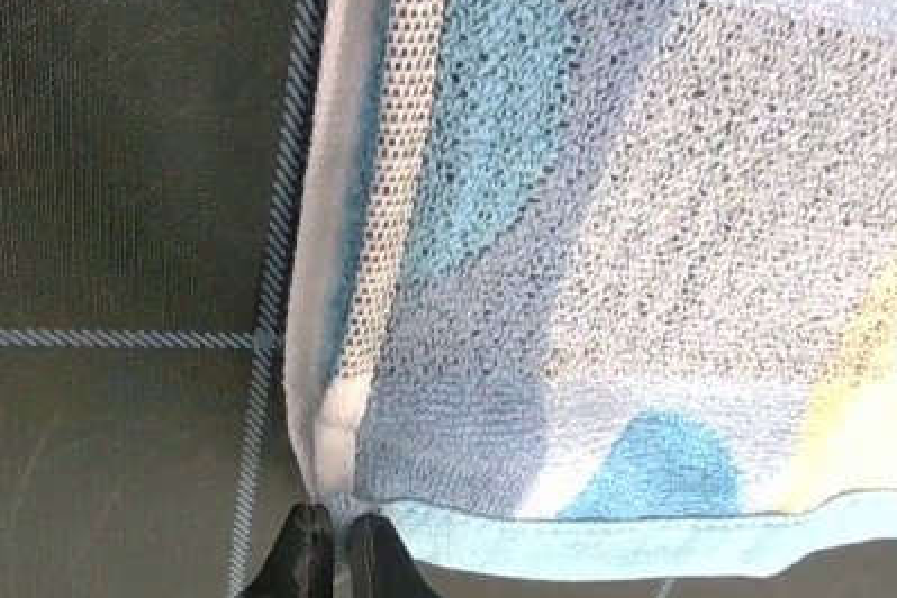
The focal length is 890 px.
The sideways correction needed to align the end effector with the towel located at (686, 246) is 5.6 cm to the right.
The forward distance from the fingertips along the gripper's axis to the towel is 3.1 cm.
